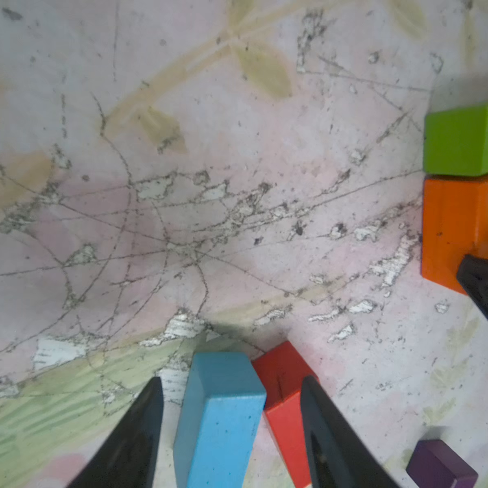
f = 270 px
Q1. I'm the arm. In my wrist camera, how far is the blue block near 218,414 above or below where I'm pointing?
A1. down: 0.024 m

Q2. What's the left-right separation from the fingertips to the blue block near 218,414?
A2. left: 0.006 m

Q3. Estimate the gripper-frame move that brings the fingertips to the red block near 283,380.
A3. right: 0.024 m, down: 0.029 m and forward: 0.027 m

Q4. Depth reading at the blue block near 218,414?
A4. 0.114 m

